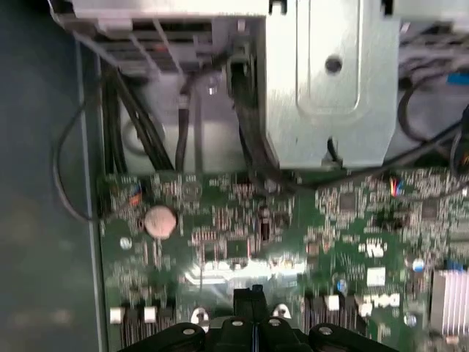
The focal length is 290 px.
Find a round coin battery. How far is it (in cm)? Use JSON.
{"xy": [160, 220], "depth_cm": 18.2}
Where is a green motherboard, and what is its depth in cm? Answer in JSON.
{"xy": [220, 220], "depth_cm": 19.0}
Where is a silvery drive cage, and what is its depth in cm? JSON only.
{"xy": [330, 81], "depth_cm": 10.2}
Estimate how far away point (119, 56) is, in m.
0.145
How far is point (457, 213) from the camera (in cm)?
19.8
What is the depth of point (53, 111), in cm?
14.0
